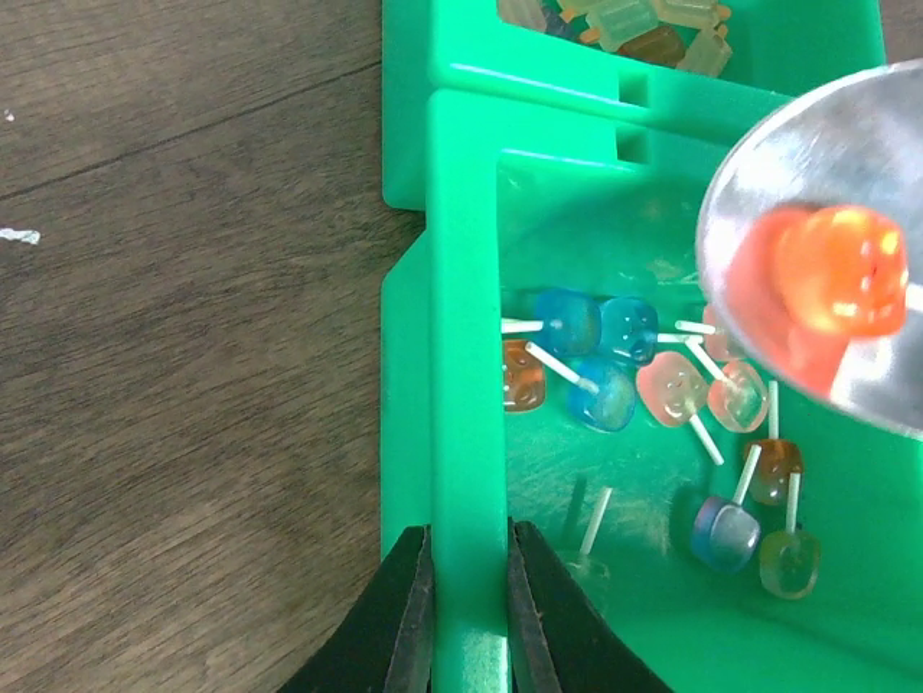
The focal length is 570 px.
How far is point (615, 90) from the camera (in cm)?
10.1
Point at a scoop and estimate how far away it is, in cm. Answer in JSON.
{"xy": [844, 145], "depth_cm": 9.0}
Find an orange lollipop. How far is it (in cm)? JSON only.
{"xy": [838, 263], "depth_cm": 8.6}
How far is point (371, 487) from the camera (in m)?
0.153
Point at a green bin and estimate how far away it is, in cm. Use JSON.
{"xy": [545, 195], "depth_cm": 10.8}
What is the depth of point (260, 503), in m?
0.143
